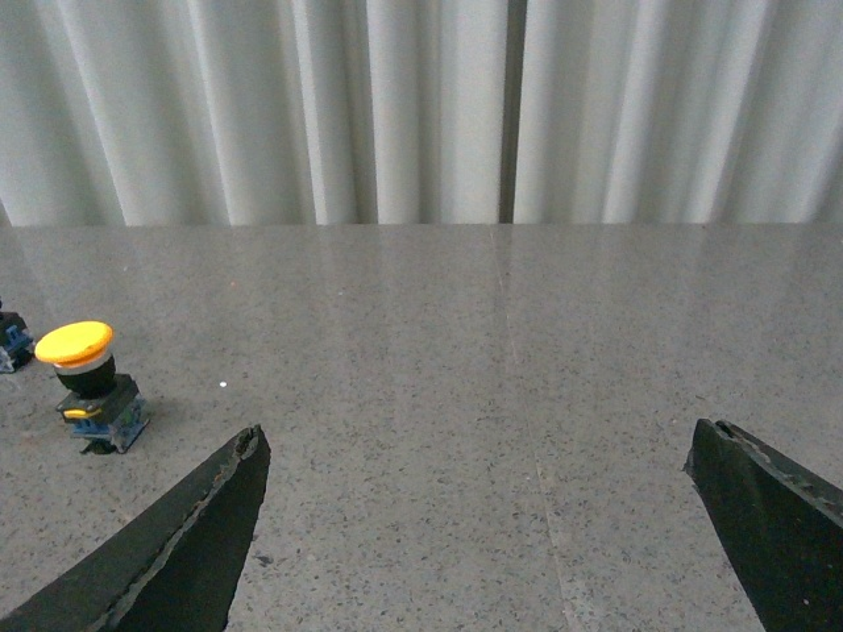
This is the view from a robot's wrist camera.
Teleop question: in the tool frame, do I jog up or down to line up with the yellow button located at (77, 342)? Down.
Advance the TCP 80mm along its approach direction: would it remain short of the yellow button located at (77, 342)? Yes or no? Yes.
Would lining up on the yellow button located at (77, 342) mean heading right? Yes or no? No.
